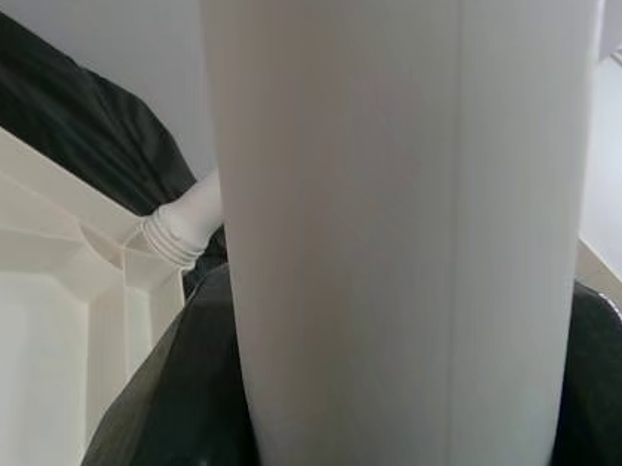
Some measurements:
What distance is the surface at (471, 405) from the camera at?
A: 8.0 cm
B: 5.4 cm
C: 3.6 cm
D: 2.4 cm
B
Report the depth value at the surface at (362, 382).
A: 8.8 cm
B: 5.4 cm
B
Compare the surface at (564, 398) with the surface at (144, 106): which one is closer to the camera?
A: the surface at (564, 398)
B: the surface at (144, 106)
A
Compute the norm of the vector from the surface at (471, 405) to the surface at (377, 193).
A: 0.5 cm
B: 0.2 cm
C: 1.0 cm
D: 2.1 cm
D
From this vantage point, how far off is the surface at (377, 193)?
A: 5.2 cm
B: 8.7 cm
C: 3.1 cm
A
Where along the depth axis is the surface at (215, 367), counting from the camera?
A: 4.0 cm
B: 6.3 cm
B
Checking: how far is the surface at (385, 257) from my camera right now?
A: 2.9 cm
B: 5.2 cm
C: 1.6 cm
B
